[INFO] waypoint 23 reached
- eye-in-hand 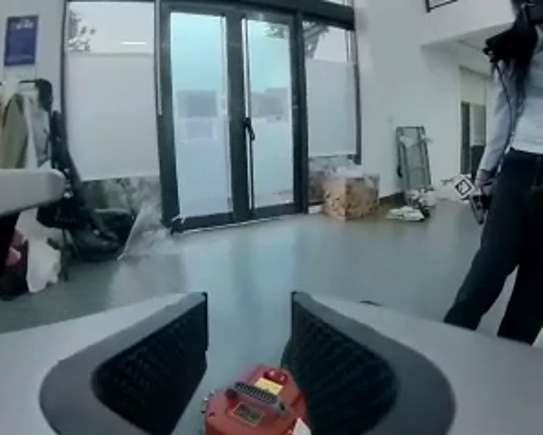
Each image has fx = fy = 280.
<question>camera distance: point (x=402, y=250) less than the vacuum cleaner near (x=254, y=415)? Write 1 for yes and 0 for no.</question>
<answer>0</answer>
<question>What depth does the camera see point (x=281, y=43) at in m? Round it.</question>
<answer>2.8 meters</answer>
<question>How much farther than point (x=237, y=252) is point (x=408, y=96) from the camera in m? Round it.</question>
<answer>1.1 meters</answer>
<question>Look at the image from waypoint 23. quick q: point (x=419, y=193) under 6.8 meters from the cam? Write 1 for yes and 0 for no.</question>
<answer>1</answer>
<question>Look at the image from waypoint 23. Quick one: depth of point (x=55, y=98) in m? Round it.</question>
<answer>1.9 meters</answer>
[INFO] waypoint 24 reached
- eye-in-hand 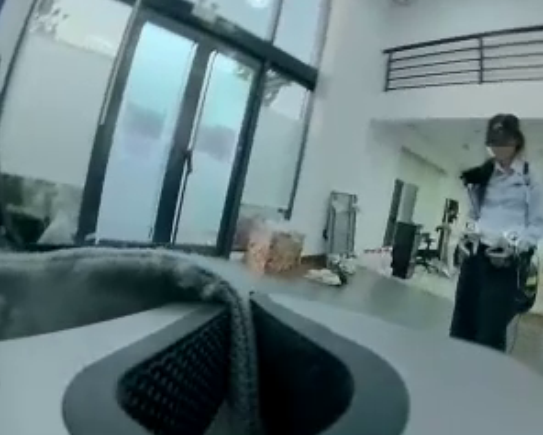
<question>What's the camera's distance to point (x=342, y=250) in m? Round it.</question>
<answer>4.2 meters</answer>
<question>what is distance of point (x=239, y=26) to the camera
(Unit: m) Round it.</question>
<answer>2.7 meters</answer>
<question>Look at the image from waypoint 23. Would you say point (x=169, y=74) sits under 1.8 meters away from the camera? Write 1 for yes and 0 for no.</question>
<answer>0</answer>
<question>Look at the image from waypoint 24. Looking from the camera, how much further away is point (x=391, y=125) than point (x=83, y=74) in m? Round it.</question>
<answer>2.7 meters</answer>
